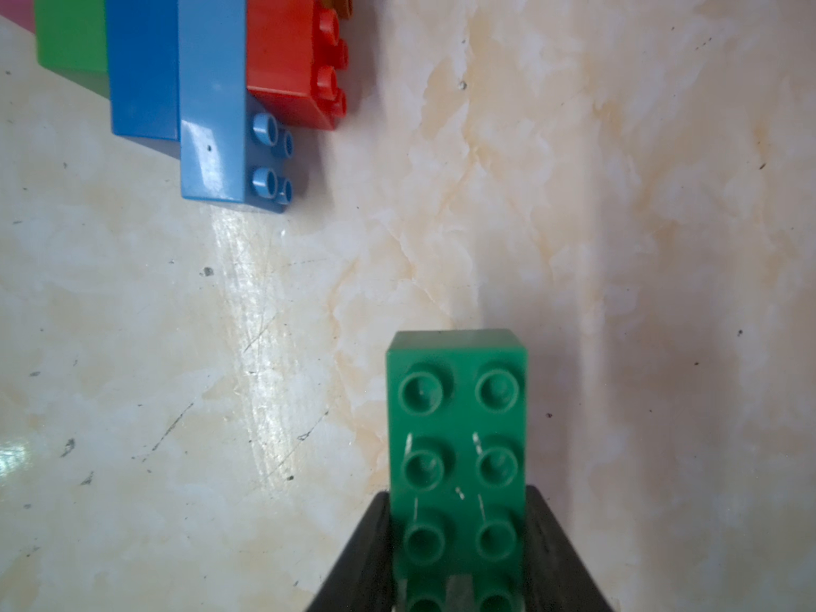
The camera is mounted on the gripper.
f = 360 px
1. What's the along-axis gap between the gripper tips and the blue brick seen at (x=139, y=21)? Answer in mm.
about 64mm
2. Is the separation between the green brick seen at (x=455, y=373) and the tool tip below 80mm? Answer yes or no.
yes
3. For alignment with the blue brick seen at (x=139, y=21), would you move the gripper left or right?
left
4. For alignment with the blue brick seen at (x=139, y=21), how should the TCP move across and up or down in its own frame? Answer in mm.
left 94mm, up 111mm
